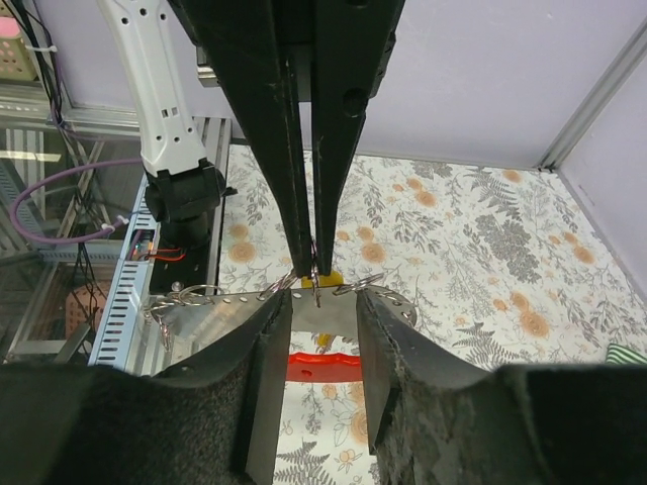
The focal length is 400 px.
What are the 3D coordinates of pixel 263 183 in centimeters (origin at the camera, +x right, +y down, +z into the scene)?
(-10.9, -10.9, 68.0)

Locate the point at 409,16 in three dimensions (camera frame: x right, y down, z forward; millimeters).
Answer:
(139, -385, 656)

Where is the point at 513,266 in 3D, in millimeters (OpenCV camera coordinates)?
(314, 33, 665)

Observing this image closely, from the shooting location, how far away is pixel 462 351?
1.784ft

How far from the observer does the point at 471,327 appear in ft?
1.873

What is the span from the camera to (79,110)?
71.2 centimetres

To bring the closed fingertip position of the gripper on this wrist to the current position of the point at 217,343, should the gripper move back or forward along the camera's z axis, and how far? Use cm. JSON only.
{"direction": "back", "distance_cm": 5.5}

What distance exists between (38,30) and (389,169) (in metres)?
0.617

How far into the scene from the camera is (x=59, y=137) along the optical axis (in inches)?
27.07

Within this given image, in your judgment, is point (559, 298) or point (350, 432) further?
point (559, 298)

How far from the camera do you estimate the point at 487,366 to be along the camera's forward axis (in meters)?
0.536

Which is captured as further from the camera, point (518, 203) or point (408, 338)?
point (518, 203)

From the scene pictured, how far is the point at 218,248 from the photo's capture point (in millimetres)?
581

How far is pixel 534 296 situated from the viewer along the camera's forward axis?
0.630 metres

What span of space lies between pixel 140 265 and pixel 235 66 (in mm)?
493

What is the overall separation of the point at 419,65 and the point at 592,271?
0.484m

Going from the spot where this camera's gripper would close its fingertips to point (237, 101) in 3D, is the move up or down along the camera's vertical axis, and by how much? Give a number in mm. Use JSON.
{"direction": "up", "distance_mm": 61}

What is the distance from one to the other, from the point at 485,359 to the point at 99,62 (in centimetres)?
77.4

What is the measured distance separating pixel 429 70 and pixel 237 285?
0.529 metres

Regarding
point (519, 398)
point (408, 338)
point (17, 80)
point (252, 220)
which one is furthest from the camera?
point (17, 80)

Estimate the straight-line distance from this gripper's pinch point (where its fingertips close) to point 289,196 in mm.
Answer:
39

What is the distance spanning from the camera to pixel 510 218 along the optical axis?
29.29 inches

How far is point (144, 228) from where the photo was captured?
577 mm

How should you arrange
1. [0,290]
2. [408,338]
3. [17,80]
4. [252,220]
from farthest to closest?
1. [17,80]
2. [0,290]
3. [252,220]
4. [408,338]

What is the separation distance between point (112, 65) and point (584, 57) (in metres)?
0.856

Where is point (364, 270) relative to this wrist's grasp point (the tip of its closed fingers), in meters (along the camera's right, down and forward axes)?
(0.057, 0.017, 0.453)

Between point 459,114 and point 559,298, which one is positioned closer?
point 559,298
